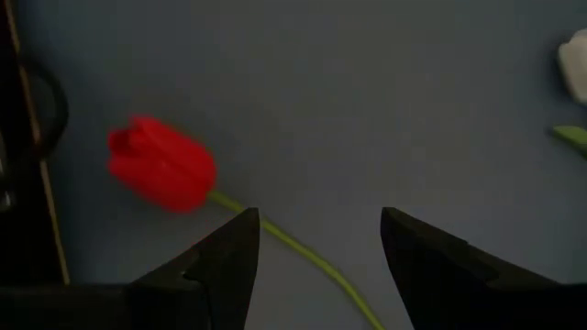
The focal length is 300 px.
Q: how long is the red tulip @ (163, 165)
A: 4.6cm
Q: Guess how far the red tulip @ (163, 165) is from the lens.
A: 11.9cm
Q: Check whether the width of the red tulip @ (163, 165) is under 1cm.
A: nope
